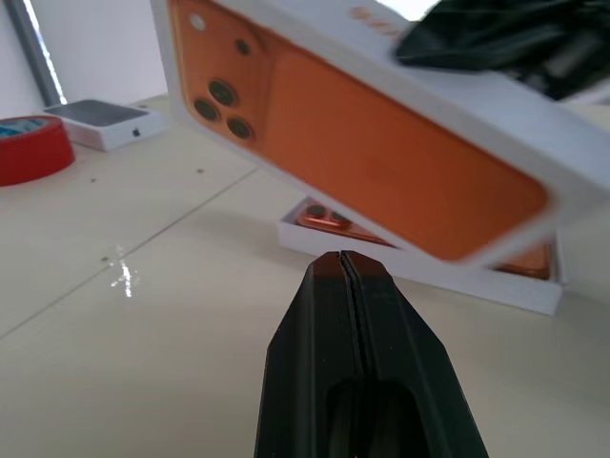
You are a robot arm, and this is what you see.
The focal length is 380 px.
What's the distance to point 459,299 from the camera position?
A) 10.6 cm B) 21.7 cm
B) 21.7 cm
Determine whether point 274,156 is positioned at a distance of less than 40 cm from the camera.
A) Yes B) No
A) Yes
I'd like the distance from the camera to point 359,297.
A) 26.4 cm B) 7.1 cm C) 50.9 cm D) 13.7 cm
B) 7.1 cm
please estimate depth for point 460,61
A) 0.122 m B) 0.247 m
A) 0.122 m
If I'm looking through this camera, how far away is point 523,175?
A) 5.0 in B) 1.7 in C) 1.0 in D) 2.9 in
A) 5.0 in
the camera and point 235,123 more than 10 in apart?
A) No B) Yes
A) No
